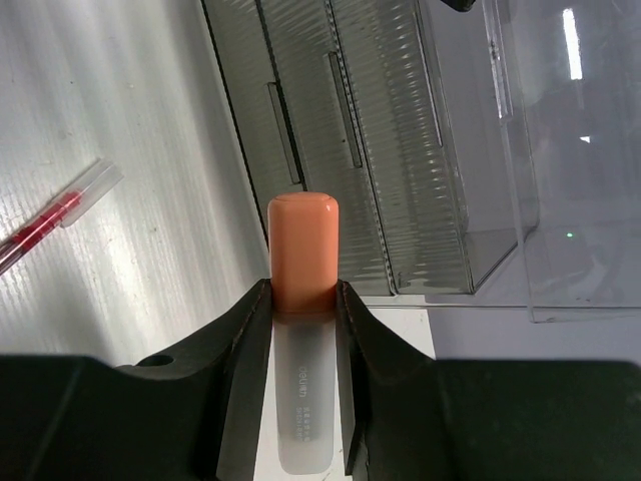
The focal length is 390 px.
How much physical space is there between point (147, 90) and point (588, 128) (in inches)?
13.79

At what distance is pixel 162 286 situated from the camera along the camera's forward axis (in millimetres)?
246

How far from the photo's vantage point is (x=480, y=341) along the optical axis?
530mm

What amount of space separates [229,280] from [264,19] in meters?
0.19

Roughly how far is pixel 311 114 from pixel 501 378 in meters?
0.27

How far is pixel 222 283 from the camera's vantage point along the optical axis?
0.28 metres

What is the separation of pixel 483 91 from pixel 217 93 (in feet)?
0.79

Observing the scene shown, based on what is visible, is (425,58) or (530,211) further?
(530,211)

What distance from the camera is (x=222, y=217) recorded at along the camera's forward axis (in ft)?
0.94

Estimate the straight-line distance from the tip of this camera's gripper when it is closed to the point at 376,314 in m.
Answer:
0.30

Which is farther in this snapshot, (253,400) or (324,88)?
(324,88)

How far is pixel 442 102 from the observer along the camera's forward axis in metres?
0.23

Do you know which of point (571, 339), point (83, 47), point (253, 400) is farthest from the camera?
point (571, 339)

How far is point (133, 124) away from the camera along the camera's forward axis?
9.48 inches

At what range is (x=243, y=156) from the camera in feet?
1.02

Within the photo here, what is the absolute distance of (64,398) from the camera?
0.107 ft

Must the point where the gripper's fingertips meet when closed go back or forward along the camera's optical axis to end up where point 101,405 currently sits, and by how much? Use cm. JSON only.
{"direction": "back", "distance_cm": 11.2}

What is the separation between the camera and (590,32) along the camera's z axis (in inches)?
12.39

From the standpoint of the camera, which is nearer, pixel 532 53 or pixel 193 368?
pixel 193 368

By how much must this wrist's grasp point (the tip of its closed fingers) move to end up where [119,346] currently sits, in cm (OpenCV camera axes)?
(-10.8, 4.0, 7.2)

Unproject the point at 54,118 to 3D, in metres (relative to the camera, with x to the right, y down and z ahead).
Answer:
(-0.142, -0.068, 0.207)

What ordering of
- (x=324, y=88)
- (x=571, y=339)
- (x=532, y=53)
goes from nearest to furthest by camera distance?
(x=324, y=88)
(x=532, y=53)
(x=571, y=339)

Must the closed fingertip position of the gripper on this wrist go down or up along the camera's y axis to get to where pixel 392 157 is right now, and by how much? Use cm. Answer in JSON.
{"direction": "up", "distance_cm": 7.5}

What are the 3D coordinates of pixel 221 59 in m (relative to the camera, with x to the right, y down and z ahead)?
(-0.077, -0.145, 0.302)

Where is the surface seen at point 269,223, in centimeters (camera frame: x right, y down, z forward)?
(-1.7, -0.7, 13.0)

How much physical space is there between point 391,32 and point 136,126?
16.7 cm
